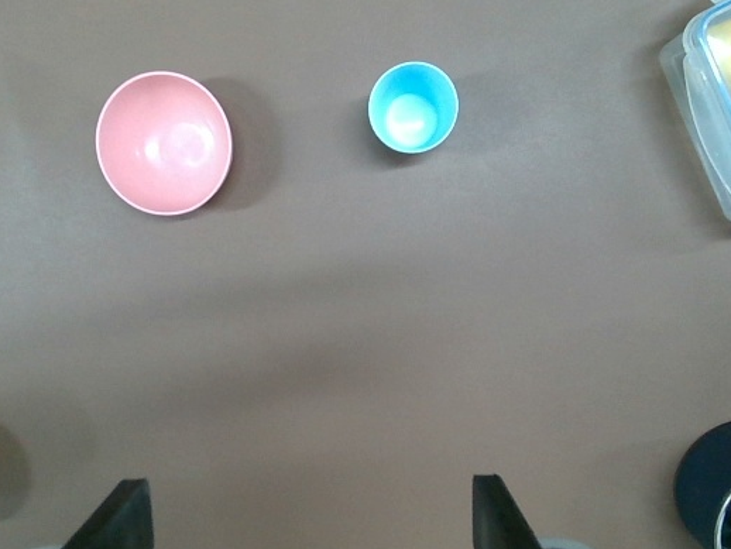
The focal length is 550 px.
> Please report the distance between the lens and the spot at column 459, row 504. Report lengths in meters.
Roughly 0.602m from the viewpoint.
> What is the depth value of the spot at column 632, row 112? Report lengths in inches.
21.1in from the camera.
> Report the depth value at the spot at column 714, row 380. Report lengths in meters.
About 0.568m from the camera.
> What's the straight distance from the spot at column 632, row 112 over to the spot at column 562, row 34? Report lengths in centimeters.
10.2cm
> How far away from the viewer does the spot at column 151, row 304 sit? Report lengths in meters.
It's 0.594m away.
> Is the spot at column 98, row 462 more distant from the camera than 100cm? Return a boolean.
False
